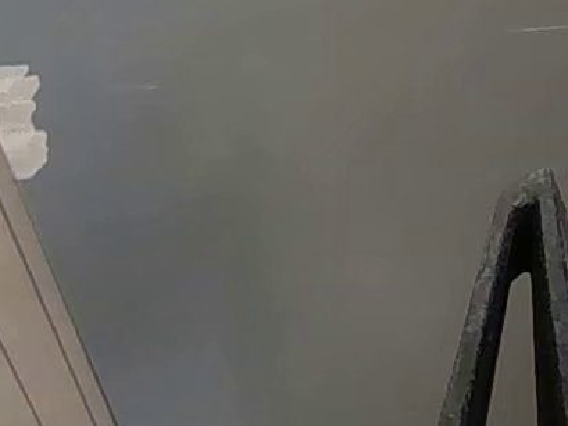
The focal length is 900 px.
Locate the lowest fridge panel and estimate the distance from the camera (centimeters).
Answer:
[347,140], 70.3 centimeters

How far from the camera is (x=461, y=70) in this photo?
0.67 metres

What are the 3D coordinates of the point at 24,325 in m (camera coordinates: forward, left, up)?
(0.891, 0.230, -0.104)

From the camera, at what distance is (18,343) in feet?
2.97

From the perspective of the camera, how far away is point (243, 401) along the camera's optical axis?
87.2 cm

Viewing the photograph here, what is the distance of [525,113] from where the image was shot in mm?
698

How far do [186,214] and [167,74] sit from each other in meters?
0.12

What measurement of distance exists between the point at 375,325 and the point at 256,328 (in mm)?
107

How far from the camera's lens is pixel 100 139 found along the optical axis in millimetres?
685

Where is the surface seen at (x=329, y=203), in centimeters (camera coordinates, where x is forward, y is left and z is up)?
(73.7, -3.9, 0.8)

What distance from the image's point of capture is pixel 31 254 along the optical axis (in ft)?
2.77

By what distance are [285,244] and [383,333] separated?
14.5 centimetres

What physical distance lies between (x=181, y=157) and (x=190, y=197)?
37mm

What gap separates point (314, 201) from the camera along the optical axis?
736mm

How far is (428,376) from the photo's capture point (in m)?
0.87
